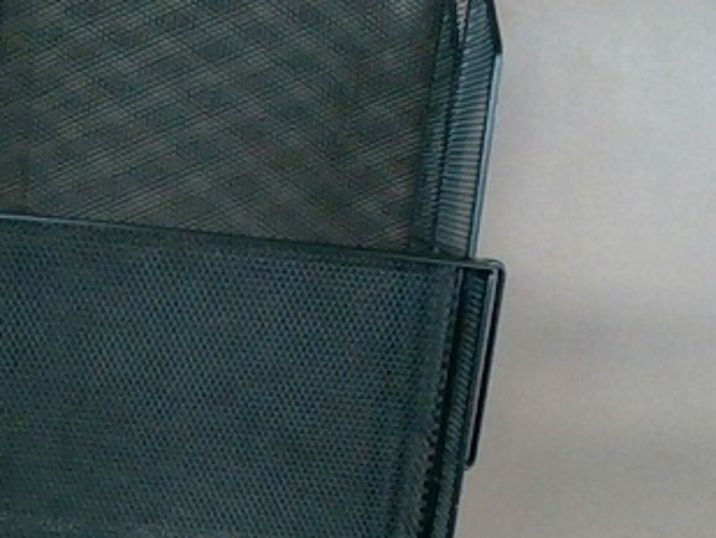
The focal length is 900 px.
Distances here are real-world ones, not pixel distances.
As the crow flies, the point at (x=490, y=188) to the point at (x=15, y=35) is 27.1 centimeters.
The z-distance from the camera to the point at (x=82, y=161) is 47.8 centimeters.
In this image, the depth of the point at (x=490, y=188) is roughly 51.4 centimeters.
